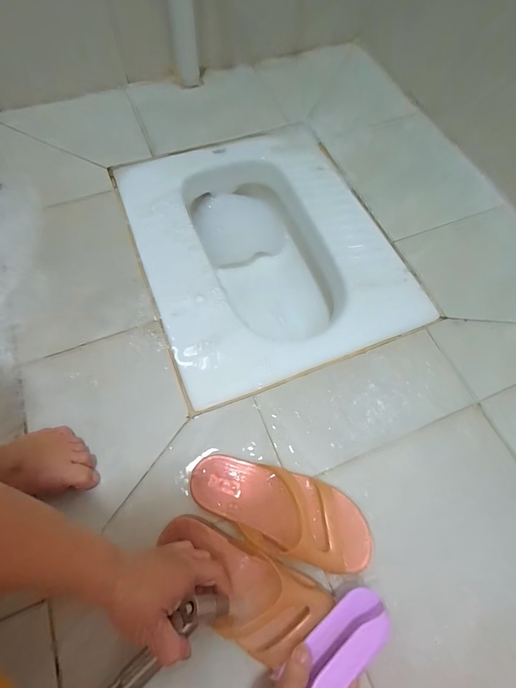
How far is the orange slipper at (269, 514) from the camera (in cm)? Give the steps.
Edges: (189, 485), (372, 541)
True size parallel to the image plane ≈ 23.4 cm
Size in the image = sqrt((372 - 189)^2 + (541 - 485)^2) = 191 px
Focal length ≈ 330 px
Distance from the camera = focal length * true size / size in the image = 330 * 23.4 / 191 = 40.4 cm
